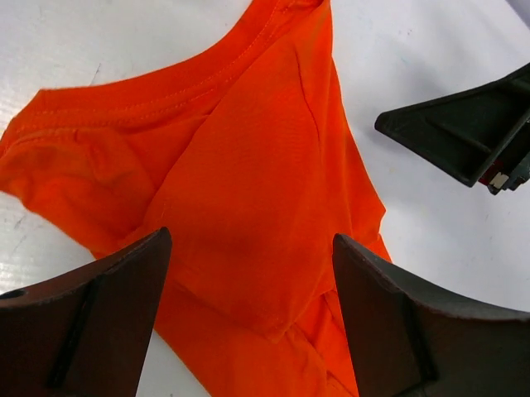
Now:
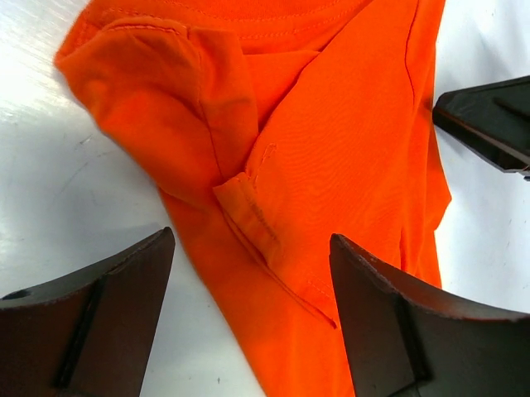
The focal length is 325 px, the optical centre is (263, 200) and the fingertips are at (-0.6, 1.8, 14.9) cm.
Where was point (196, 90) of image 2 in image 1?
[90, 173]
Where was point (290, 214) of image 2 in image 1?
[205, 251]
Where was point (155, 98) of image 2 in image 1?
[64, 182]
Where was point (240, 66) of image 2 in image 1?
[120, 150]
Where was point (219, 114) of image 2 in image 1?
[114, 186]
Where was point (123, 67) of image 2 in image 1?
[32, 168]
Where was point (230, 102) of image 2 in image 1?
[120, 177]
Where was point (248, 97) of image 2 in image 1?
[133, 170]
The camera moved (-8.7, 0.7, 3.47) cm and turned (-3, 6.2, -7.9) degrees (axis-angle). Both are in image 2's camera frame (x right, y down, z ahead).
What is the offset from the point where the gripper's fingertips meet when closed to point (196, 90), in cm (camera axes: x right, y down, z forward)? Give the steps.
Match in image 1: (90, 173)
Lens distortion: small
Without the rotation = (90, 173) rotated by (3, -6.2, 7.9) degrees = (48, 125)
Parallax in x = 48 − 196 = -148 px
Pixels from centre = 48 − 263 = -215 px
Depth = (focal length × move right − pixels from centre × move ahead) / parallax = (325 × (-8.7) − (-215) × 3.47) / (-148) = (-2827.5 − (-746.05)) / (-148) = -2081.45 / (-148) = 14.1 cm
Right of the camera = (x − centre x) × depth / focal length = (196 − 263) × 14.1 / 325 = -2.9 cm
Down from the camera = (y − centre y) × depth / focal length = (90 − 200) × 14.1 / 325 = -4.8 cm
From the fingertips = (right, down, depth) − fingertips = (-2.9, -4.8, 14.1) − (-0.6, 1.8, 14.9) = (-2.3, -6.6, -0.8) cm
Between the fingers? no
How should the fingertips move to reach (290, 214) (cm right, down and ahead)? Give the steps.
Match in image 1: (205, 251)
Lens distortion: small
Without the rotation = (205, 251) rotated by (3, -6.2, 7.9) degrees = (163, 224)
Parallax in x = 163 − 290 = -127 px
Pixels from centre = 163 − 263 = -100 px
Depth = (focal length × move right − pixels from centre × move ahead) / parallax = (325 × (-8.7) − (-100) × 3.47) / (-127) = (-2827.5 − (-347)) / (-127) = -2480.5 / (-127) = 19.5 cm
Right of the camera = (x − centre x) × depth / focal length = (290 − 263) × 19.5 / 325 = 1.6 cm
Down from the camera = (y − centre y) × depth / focal length = (214 − 200) × 19.5 / 325 = 0.8 cm
From the fingertips = (right, down, depth) − fingertips = (1.6, 0.8, 19.5) − (-0.6, 1.8, 14.9) = (2.2, -1.0, 4.6) cm
Between the fingers? no
